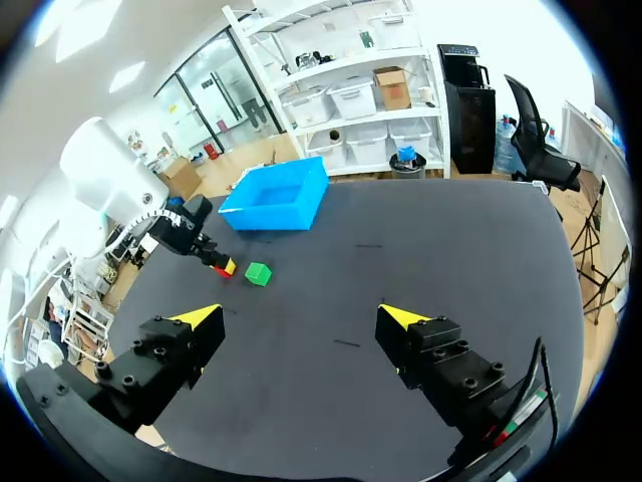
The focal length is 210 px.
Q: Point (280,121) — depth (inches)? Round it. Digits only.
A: 128
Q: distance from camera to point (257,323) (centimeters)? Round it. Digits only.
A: 32
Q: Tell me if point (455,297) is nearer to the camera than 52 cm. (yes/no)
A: Yes.
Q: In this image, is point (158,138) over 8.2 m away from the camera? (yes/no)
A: No.
